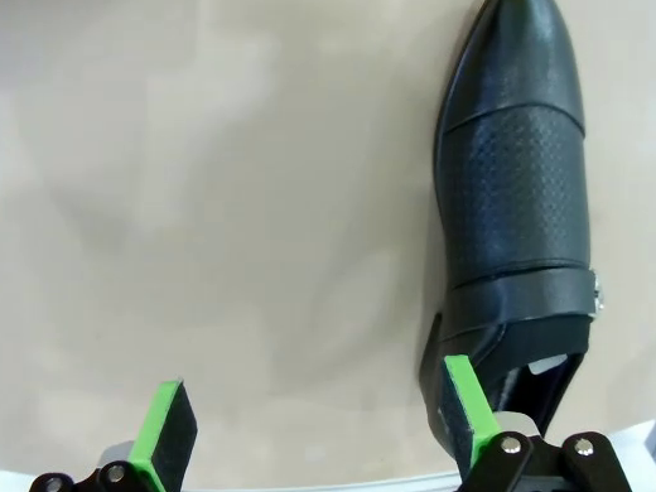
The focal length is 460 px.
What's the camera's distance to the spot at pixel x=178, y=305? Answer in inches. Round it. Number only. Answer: 10
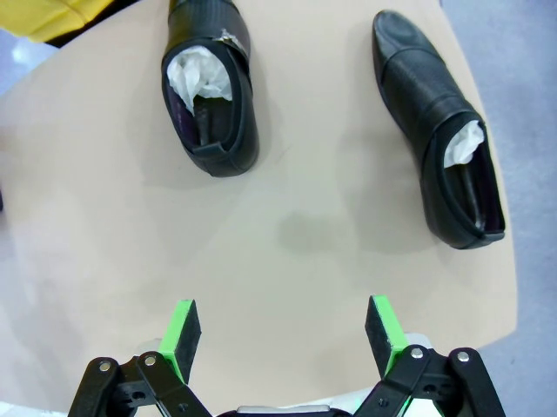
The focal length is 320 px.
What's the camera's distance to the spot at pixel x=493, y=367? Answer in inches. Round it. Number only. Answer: 48
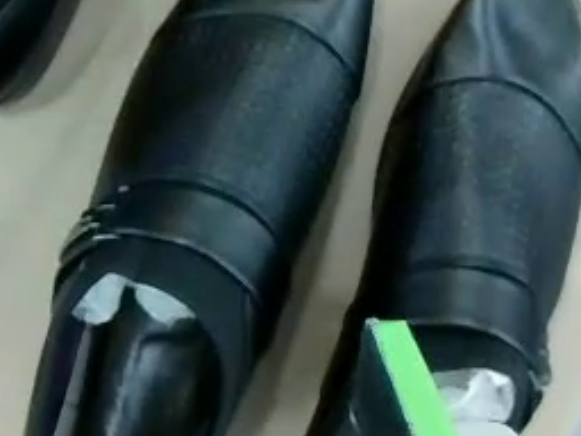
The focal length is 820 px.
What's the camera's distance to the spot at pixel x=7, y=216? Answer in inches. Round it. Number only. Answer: 14
